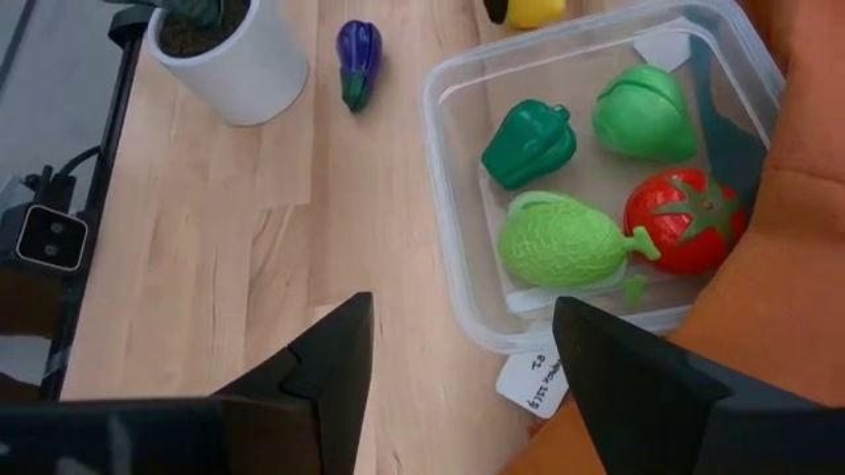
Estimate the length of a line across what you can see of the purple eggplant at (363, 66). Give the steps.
True size ≈ 3.1 cm
Edges: (339, 66), (379, 66)
Size in the image = 379 - 339 = 40 px
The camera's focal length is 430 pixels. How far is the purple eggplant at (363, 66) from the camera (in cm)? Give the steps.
Distance from the camera = focal length · true size / size in the image = 430 · 3.1 / 40 = 33.3 cm
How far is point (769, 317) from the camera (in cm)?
15.5
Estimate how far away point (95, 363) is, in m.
0.32
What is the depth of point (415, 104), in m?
0.33
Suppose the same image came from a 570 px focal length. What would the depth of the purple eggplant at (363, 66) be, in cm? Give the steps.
Distance from the camera = focal length · true size / size in the image = 570 · 3.1 / 40 = 44.2 cm
